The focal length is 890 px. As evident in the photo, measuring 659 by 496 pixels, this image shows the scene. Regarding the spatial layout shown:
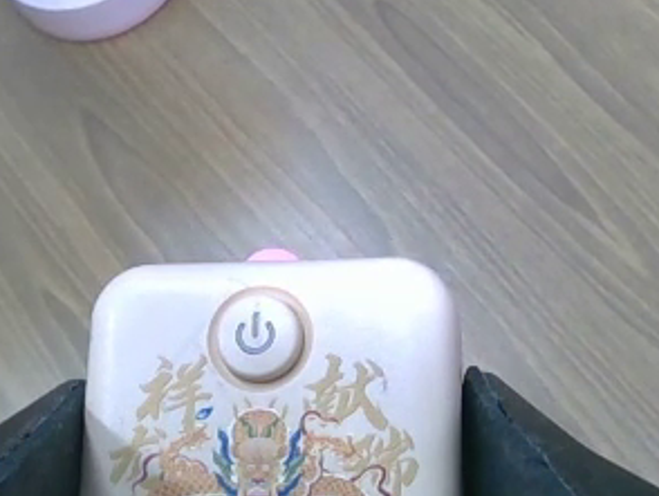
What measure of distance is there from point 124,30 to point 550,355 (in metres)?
0.267

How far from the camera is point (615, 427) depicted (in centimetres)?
35.8

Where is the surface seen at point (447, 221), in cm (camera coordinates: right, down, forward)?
(5.2, -1.2, 39.9)

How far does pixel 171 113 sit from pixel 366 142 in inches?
3.91

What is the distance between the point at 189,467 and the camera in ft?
0.420

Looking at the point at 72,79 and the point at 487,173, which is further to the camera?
the point at 72,79

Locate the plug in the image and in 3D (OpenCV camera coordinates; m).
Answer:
(270,452), at (-0.009, 0.030, 0.127)

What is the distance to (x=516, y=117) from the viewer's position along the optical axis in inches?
16.15

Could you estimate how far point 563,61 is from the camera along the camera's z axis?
0.416 meters

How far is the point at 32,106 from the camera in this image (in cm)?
45.4

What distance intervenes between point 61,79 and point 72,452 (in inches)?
14.23

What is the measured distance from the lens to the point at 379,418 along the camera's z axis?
0.416 feet

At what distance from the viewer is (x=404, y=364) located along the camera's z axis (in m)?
0.129

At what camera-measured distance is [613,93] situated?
0.407 meters

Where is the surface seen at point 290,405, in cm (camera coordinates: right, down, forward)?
(-0.6, 2.3, 12.9)

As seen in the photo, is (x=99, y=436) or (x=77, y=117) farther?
(x=77, y=117)

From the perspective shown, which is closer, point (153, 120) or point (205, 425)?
point (205, 425)

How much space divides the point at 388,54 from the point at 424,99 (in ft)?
0.100
